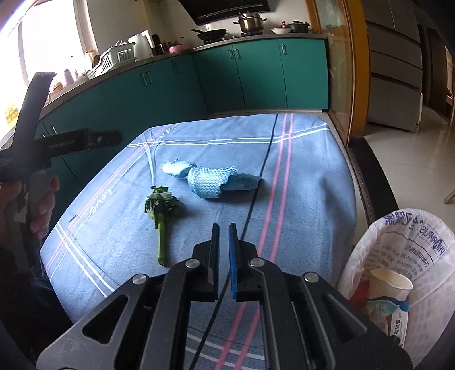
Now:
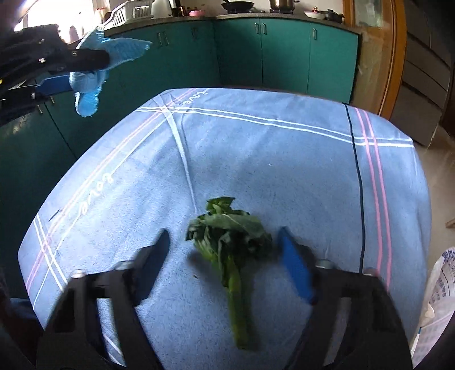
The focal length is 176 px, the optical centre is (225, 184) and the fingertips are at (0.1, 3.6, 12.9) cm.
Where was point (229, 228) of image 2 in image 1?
[158, 198]
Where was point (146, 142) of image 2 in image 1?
[132, 167]
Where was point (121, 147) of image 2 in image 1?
[116, 173]
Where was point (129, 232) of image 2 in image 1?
[119, 216]
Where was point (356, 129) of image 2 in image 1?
[277, 131]
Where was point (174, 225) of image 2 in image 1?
[142, 208]
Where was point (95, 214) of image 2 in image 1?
[100, 212]
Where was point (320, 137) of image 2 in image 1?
[242, 145]
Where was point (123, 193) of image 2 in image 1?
[117, 198]
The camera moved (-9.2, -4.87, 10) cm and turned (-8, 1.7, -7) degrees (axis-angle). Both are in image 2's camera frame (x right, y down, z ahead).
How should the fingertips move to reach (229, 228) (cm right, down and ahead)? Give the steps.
Same point in image 1: (158, 198)
Lens distortion: too large to triangulate
Depth by eye: about 10.6 cm
Right of the camera = (x - centre x) * depth / focal length = (229 - 225) * 10.6 / 176 = 0.2 cm
Down from the camera = (y - centre y) * depth / focal length = (228 - 184) * 10.6 / 176 = 2.6 cm
From the fingertips = (right, down, depth) - fingertips = (0.2, 2.6, 10.6) - (0.1, 3.6, 12.9) = (0.1, -1.0, -2.3) cm
Would closing now pinch that exact spot? maybe
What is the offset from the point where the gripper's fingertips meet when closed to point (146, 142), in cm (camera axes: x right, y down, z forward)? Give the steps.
Same point in image 1: (132, 167)
Lens distortion: too large to triangulate
Depth by eye: about 23.4 cm
Right of the camera: about -11.5 cm
Down from the camera: about -6.2 cm
From the fingertips = (right, down, depth) - fingertips = (-11.5, -6.2, 23.4) - (0.1, 3.6, 12.9) = (-11.6, -9.8, 10.5) cm
Would closing now pinch that exact spot? no
